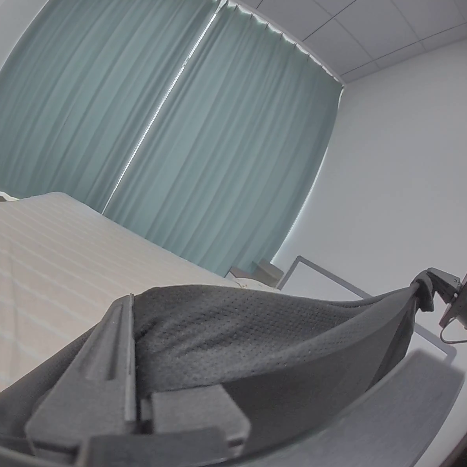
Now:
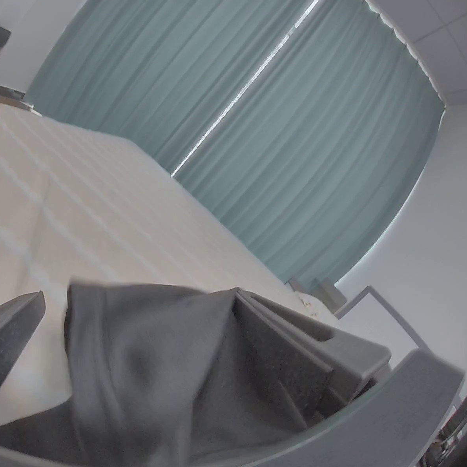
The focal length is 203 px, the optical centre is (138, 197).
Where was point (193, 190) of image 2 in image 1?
[125, 221]
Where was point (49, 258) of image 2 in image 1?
[25, 304]
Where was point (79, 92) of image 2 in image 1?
[11, 152]
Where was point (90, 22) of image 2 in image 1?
[10, 84]
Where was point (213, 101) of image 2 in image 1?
[126, 142]
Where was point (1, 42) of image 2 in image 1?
out of view
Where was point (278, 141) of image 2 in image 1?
[187, 163]
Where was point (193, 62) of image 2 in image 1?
[104, 111]
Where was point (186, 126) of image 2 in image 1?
[108, 168]
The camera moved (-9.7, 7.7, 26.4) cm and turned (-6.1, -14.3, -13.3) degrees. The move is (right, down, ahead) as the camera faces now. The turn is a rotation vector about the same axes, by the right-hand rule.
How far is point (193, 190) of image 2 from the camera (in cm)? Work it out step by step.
Match in image 1: (125, 221)
Lens distortion: small
With the camera's turn undone = (125, 221) rotated by (6.1, 14.3, 13.3) degrees = (173, 202)
Disparity in x = 173 - 193 = -20 px
Pixels from centre = 173 - 138 = 35 px
Depth = (focal length × move right - pixels from centre × move ahead) / disparity = (203 × (-9.7) - 35 × 26.4) / (-20) = (-1969.1 - 924) / (-20) = -2893.1 / (-20) = 144.7 cm
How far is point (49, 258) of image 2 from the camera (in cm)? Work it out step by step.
Match in image 1: (25, 304)
Lens distortion: too large to triangulate
Depth by eye ≈ 20.6 cm
